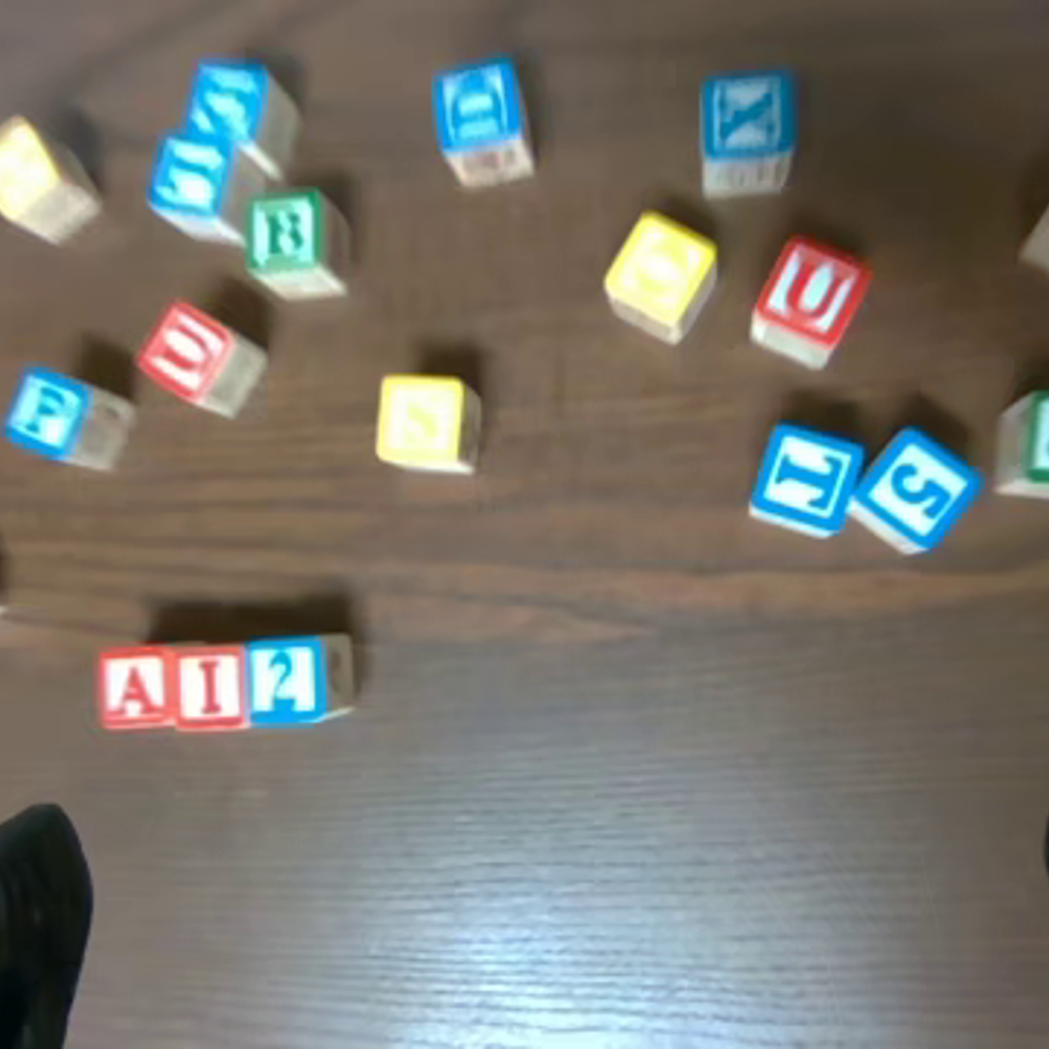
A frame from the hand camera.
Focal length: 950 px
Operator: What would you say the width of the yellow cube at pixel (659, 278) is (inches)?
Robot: 1.3
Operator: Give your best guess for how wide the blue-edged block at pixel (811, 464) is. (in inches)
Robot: 1.2
